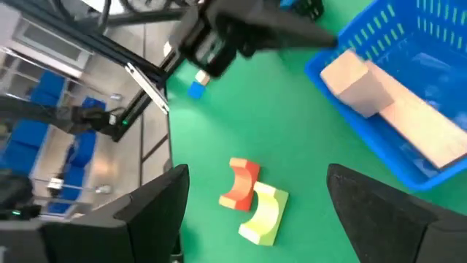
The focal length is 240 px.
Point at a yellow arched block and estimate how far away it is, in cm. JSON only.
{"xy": [258, 230], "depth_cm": 24.7}
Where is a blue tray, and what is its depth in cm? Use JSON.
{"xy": [406, 33], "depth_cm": 22.4}
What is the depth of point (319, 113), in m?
0.270
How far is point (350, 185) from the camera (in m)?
0.087
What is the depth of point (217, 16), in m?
0.164
